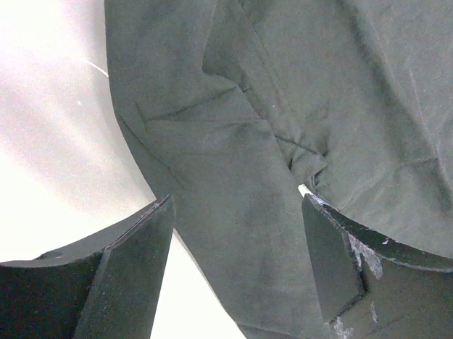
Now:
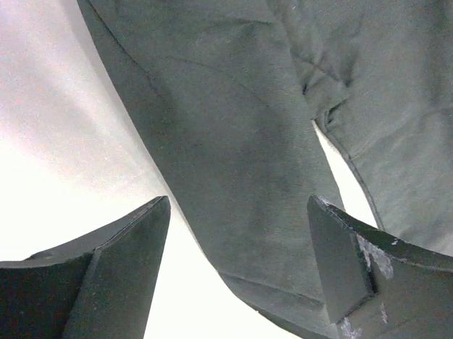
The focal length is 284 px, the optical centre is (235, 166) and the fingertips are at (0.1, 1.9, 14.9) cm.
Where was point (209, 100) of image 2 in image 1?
[216, 180]
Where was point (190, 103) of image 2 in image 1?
[202, 183]
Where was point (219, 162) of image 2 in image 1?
[228, 226]
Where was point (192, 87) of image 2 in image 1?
[202, 172]
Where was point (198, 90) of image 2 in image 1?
[207, 174]
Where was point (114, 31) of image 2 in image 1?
[145, 143]
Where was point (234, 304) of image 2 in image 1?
out of view
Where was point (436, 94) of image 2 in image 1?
[401, 153]
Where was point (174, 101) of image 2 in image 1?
[189, 183]
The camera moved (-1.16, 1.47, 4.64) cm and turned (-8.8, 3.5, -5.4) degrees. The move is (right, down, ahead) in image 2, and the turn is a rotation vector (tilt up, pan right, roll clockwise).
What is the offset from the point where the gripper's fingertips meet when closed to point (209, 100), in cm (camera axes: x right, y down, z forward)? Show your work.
In image 1: (216, 180)
Lens distortion: small
With the camera's turn undone = (216, 180) rotated by (8.8, -3.5, 5.4) degrees = (199, 134)
Parallax in y = 134 − 100 = 34 px
Pixels from centre = 134 − 166 = -32 px
Depth = (focal length × move down − pixels from centre × move ahead) / parallax = (284 × 1.47 − (-32) × 4.64) / 34 = (417.48 − (-148.48)) / 34 = 565.96 / 34 = 16.6 cm
Right of the camera = (x − centre x) × depth / focal length = (209 − 235) × 16.6 / 284 = -1.5 cm
Down from the camera = (y − centre y) × depth / focal length = (100 − 166) × 16.6 / 284 = -3.9 cm
From the fingertips = (right, down, depth) − fingertips = (-1.5, -3.9, 16.6) − (0.1, 1.9, 14.9) = (-1.6, -5.8, 1.7) cm
Would the fingertips close on that exact spot? no
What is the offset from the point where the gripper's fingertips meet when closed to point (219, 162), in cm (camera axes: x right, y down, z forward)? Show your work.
In image 1: (228, 226)
Lens distortion: small
With the camera's turn undone = (228, 226) rotated by (8.8, -3.5, 5.4) degrees = (207, 180)
Parallax in y = 180 − 162 = 18 px
Pixels from centre = 180 − 166 = 14 px
Depth = (focal length × move down − pixels from centre × move ahead) / parallax = (284 × 1.47 − 14 × 4.64) / 18 = (417.48 − 64.96) / 18 = 352.52 / 18 = 19.6 cm
Right of the camera = (x − centre x) × depth / focal length = (219 − 235) × 19.6 / 284 = -1.1 cm
Down from the camera = (y − centre y) × depth / focal length = (162 − 166) × 19.6 / 284 = -0.3 cm
From the fingertips = (right, down, depth) − fingertips = (-1.1, -0.3, 19.6) − (0.1, 1.9, 14.9) = (-1.2, -2.2, 4.7) cm
Would the fingertips close on that exact spot? no
